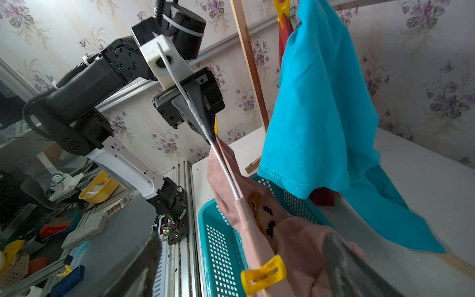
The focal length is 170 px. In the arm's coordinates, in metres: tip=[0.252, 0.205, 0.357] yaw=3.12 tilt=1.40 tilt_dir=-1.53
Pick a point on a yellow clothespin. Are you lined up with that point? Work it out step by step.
Yellow clothespin: pixel (259, 279)
Spot straight below the gripper: (261, 272)
Offset right in the image ≈ -0.003 m
Offset up in the image ≈ -0.002 m
Image right, in the arm's axes = (cos(yaw), sin(yaw)) = (cos(3.12), sin(3.12)) = (-1.000, 0.022)
Image up, in the arm's axes = (-sin(yaw), cos(yaw)) = (-0.022, -1.000)
Move = offset right × image right + offset up × image up = -0.003 × (-1.000, 0.022) + (-0.002) × (-0.022, -1.000) = (0.003, 0.002) m
Target = tip + move = (0.252, 0.205) + (0.003, 0.002) = (0.255, 0.207) m
Distance to move = √(0.003² + 0.002²) = 0.004 m
Lined up (within 0.02 m)? 0.004 < 0.02, so yes
